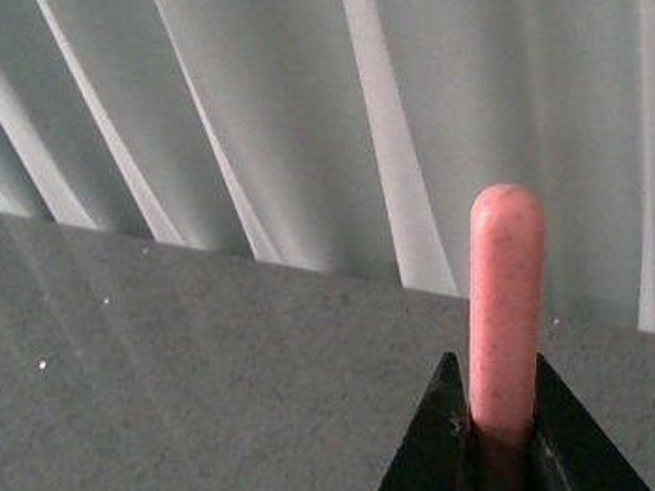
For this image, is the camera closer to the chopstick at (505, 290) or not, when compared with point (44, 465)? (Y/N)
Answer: Y
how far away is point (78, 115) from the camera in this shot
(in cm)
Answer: roughly 73.1 cm
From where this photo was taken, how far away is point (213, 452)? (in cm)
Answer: roughly 53.3 cm
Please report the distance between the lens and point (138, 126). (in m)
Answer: roughly 0.665 m
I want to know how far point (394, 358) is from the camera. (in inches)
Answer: roughly 21.7 in
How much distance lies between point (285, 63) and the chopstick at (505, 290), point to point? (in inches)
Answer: roughly 19.1 in
